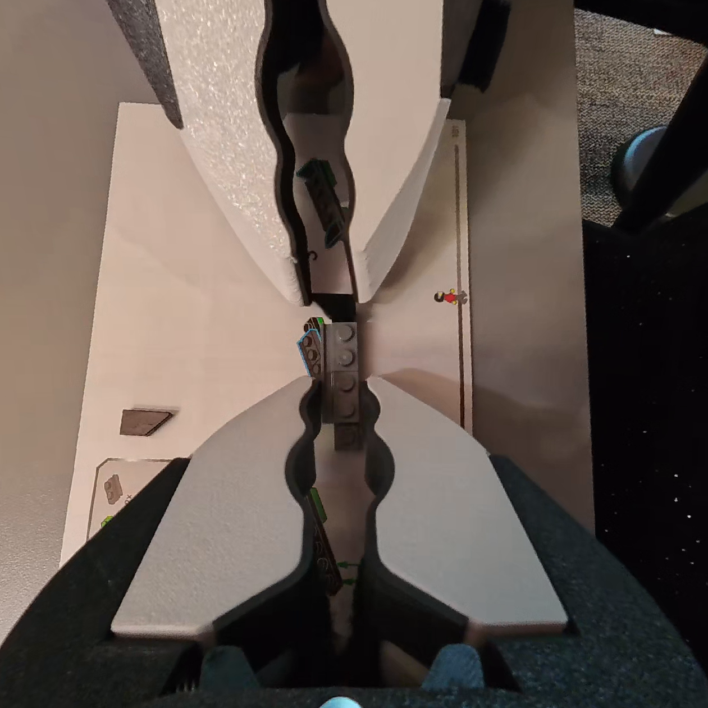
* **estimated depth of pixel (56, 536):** 13 centimeters
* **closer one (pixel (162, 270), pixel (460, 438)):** Pixel (460, 438)
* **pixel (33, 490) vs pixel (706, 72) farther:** Pixel (706, 72)
